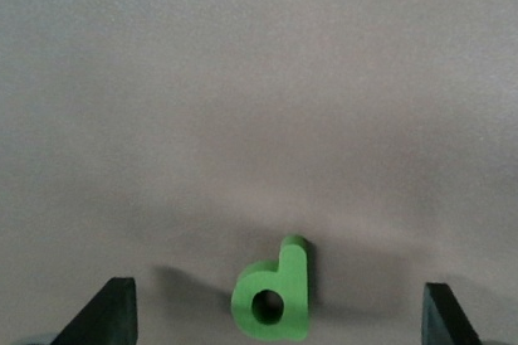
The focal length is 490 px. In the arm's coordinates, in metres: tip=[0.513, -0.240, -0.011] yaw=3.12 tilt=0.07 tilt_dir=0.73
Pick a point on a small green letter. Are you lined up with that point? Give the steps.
Small green letter: at (272, 291)
Going straight down, the gripper lands at: (280, 305)
Gap right in the image ≈ -0.002 m
Gap up in the image ≈ 0.008 m
Image right, in the arm's axes = (cos(yaw), sin(yaw)) = (cos(3.12), sin(3.12)) = (-1.000, 0.022)
Image up, in the arm's axes = (-sin(yaw), cos(yaw)) = (-0.022, -1.000)
Move = gap right × image right + gap up × image up = -0.002 × (-1.000, 0.022) + 0.008 × (-0.022, -1.000) = (0.002, -0.008) m
Target = tip + move = (0.513, -0.240) + (0.002, -0.008) = (0.515, -0.248) m
Distance to move = √(0.002² + (-0.008)²) = 0.008 m
Lined up (within 0.02 m)? 0.008 < 0.02, so yes
